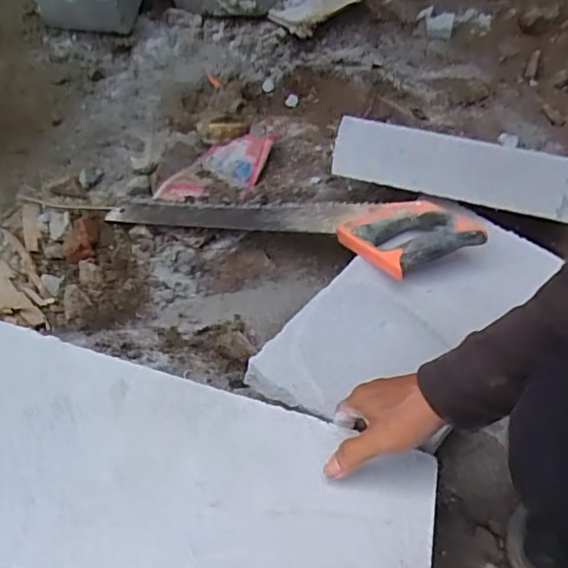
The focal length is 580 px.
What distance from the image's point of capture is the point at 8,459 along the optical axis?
463mm

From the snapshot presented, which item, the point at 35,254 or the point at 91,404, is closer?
the point at 91,404

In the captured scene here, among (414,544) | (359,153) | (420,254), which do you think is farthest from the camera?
(359,153)

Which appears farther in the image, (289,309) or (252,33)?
(252,33)

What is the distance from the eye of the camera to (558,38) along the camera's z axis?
1161mm

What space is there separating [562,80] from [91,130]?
877mm

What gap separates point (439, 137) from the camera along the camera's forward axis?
72.6 cm

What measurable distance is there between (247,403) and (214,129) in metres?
0.581

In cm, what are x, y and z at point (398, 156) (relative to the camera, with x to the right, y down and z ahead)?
(14.3, -16.0, 72.4)

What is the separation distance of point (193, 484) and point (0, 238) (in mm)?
551

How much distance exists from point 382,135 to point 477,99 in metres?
0.423

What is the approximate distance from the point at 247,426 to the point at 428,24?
3.350 ft

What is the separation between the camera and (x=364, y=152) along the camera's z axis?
727mm

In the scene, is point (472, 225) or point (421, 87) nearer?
point (472, 225)

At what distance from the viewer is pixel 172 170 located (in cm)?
93.8

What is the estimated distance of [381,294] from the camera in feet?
2.183

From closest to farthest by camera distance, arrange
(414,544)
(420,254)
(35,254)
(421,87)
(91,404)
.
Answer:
1. (414,544)
2. (91,404)
3. (420,254)
4. (35,254)
5. (421,87)

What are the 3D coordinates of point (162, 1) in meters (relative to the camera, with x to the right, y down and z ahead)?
(-0.283, -0.657, 1.345)

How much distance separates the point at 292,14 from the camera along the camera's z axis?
114.4cm

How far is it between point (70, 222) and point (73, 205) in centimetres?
8.7

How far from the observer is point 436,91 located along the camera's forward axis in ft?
3.576

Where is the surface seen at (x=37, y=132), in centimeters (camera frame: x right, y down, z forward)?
(-44.9, -27.6, 105.4)

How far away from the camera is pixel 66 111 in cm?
109.3
